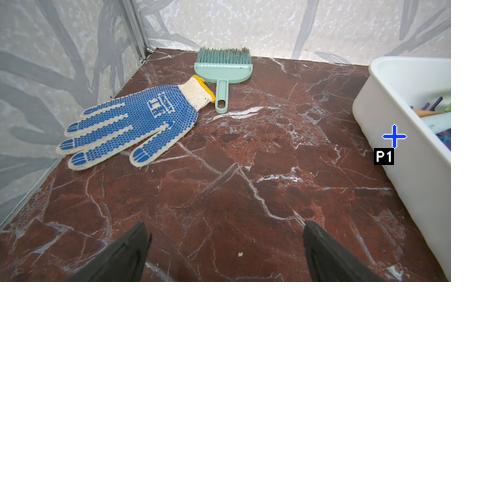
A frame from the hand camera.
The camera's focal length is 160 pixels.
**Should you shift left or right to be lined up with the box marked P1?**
right

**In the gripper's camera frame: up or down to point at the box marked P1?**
up

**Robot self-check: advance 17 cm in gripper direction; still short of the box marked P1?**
no

